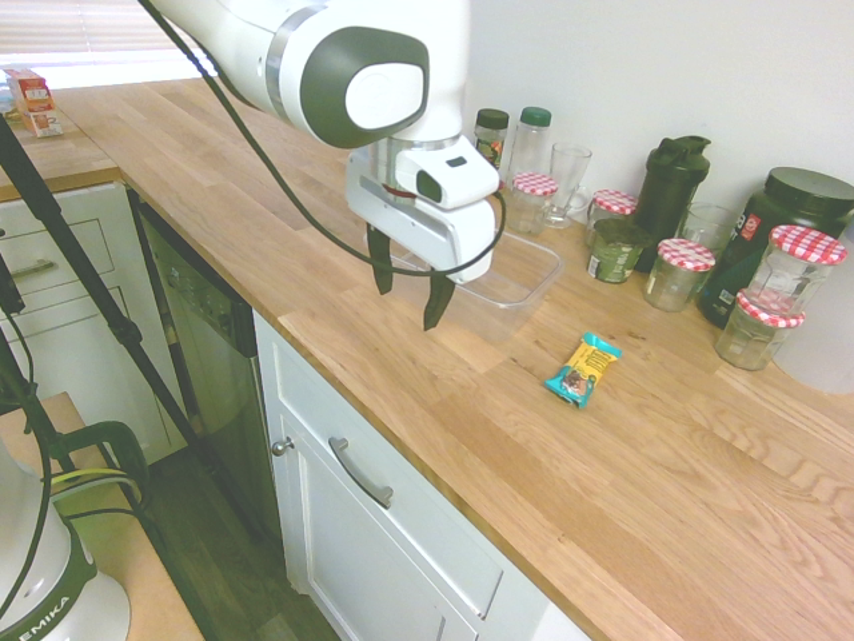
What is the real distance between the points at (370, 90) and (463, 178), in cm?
12.0
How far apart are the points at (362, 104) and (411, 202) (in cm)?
15.3
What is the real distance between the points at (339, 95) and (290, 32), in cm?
6.0
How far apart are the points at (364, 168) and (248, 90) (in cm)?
15.3
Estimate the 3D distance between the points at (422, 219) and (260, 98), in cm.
17.8
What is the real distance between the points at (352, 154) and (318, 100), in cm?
19.7
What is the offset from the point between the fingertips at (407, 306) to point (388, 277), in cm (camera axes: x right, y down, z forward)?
-2.3, -3.6, 1.1
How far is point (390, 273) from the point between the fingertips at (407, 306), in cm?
4.7
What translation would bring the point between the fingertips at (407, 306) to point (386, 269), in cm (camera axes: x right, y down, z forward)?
-2.6, -4.5, 0.0
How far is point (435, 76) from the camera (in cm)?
40.6
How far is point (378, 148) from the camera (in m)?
0.473
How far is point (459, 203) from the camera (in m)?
0.451
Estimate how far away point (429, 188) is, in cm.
45.9
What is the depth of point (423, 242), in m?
0.520
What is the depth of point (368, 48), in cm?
35.3
